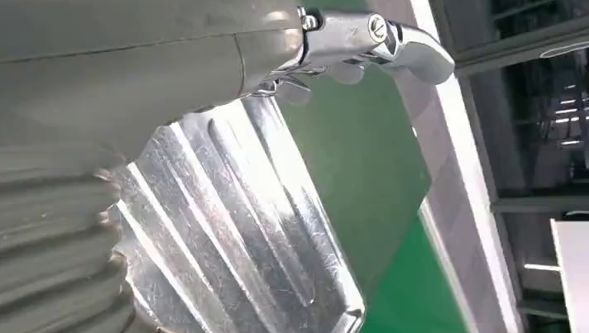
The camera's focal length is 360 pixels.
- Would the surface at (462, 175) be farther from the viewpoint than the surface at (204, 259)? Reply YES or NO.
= YES
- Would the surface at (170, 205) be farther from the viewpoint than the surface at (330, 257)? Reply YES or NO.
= NO
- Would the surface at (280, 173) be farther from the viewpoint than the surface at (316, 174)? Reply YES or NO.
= NO
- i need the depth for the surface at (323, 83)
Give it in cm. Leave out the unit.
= 47.0
